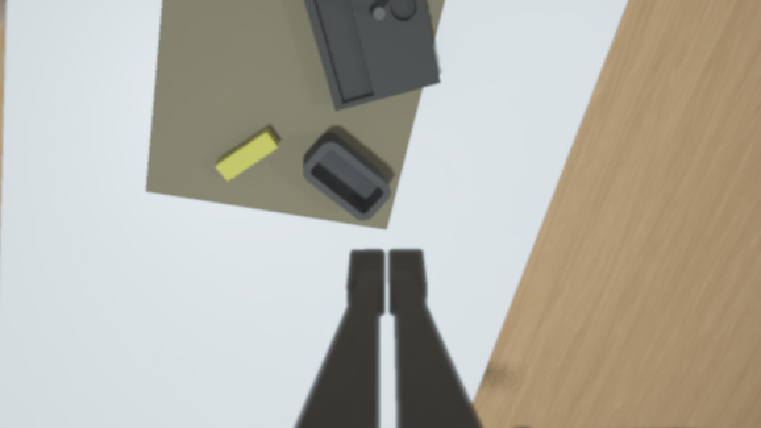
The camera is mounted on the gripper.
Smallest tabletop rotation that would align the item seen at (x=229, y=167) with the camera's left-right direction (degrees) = 33 deg
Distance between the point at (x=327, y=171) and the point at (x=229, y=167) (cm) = 9.2 cm
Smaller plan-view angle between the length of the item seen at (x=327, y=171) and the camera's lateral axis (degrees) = 42 deg
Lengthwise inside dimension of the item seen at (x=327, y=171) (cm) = 6.9 cm
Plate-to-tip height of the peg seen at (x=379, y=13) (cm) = 3.9 cm
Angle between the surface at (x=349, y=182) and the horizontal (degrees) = 1 deg
